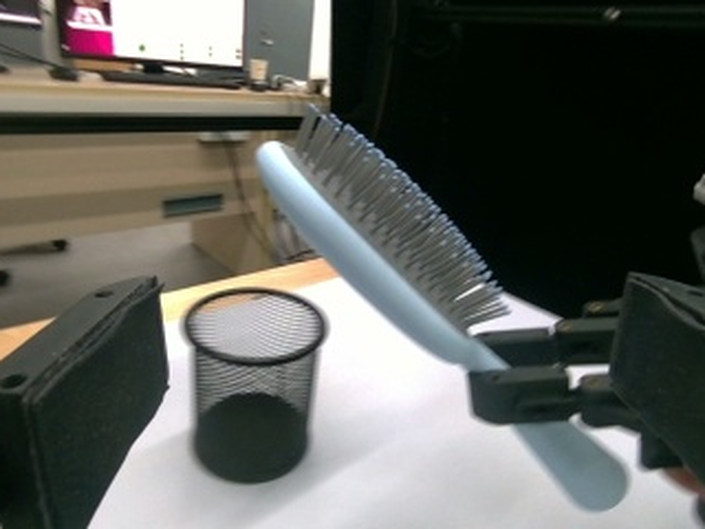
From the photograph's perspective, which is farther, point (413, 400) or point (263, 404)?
point (413, 400)

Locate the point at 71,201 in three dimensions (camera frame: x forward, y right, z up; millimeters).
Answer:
(1321, -797, 178)

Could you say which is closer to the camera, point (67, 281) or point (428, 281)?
point (428, 281)

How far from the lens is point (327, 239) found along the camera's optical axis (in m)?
0.165

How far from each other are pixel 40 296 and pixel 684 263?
1902mm

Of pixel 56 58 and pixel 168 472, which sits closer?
pixel 168 472

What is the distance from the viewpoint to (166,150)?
1.428 m

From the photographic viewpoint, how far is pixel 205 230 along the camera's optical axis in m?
2.060

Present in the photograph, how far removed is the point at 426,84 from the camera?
152.1 cm

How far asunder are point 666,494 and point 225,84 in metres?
1.602

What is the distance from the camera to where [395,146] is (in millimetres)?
1552

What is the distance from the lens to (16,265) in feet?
5.872

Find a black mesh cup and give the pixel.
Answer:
(254, 380)

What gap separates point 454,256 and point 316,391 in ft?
0.792

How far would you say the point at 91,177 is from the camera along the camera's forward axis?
1325 millimetres

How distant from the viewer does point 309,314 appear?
0.323 metres

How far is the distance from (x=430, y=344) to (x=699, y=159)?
3.710 ft

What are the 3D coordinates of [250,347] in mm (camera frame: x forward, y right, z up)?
(331, -72, -58)
